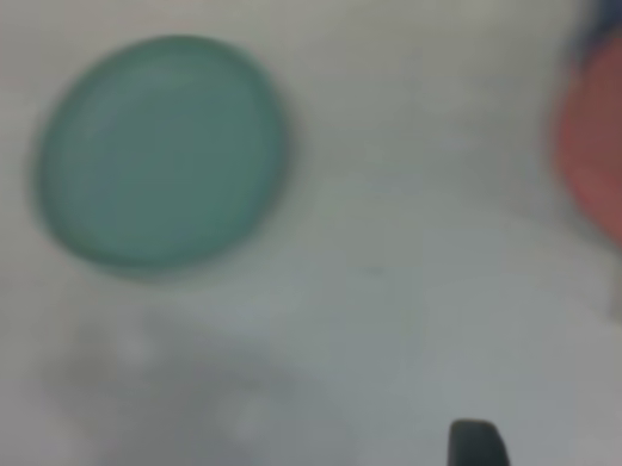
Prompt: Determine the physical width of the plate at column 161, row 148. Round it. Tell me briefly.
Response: About 20 centimeters, judging by the image.

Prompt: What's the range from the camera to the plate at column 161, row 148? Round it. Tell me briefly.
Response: Looks like 56 centimeters.

